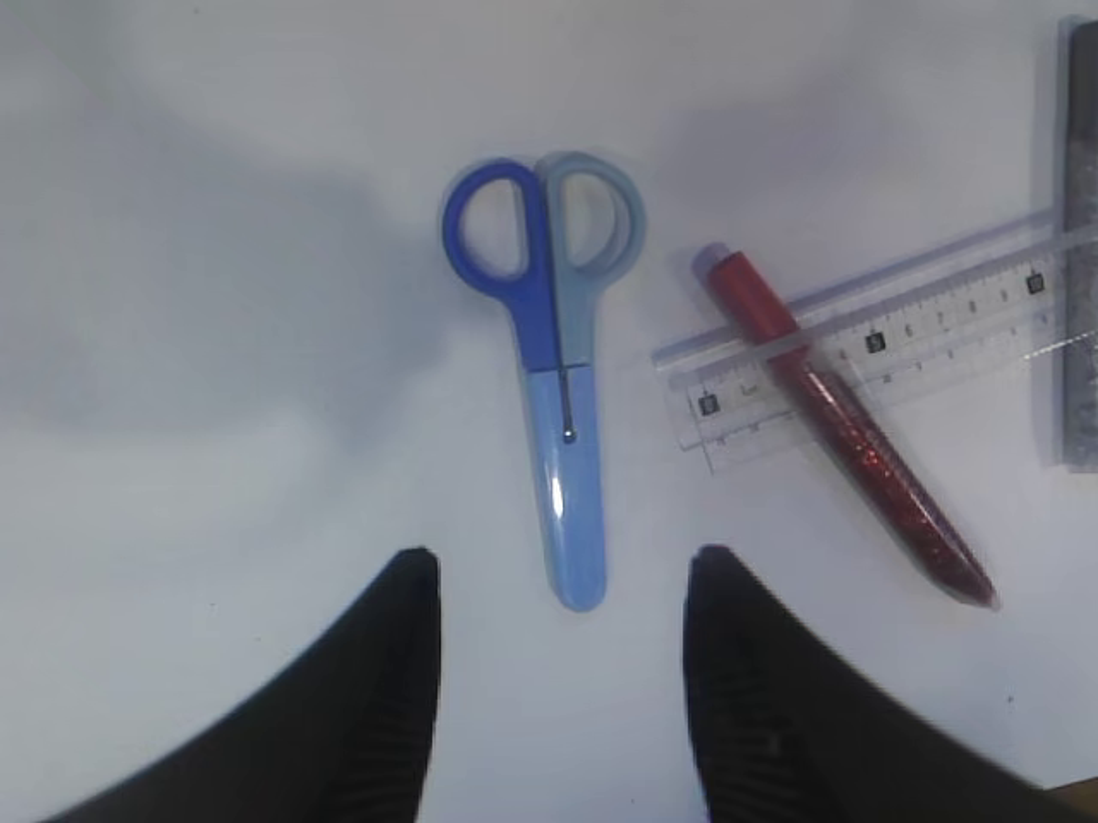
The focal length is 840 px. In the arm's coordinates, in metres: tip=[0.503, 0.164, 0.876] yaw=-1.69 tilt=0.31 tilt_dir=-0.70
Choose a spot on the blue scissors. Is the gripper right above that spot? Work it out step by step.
Blue scissors: at (561, 369)
Where the gripper would land: (489, 454)
Offset right in the image ≈ 0.018 m
Offset up in the image ≈ 0.023 m
Image right, in the arm's axes = (cos(yaw), sin(yaw)) = (cos(-1.69), sin(-1.69)) = (-0.119, -0.993)
Image up, in the arm's axes = (-sin(yaw), cos(yaw)) = (0.993, -0.119)
Move = offset right · image right + offset up · image up = 0.018 · (-0.119, -0.993) + 0.023 · (0.993, -0.119) = (0.021, -0.021) m
New position = tip + move = (0.503, 0.164) + (0.021, -0.021) = (0.524, 0.143) m
Length of the move = √(0.021² + (-0.021)²) = 0.030 m
Lined up (within 0.02 m)? 0.030 ≥ 0.02, so no
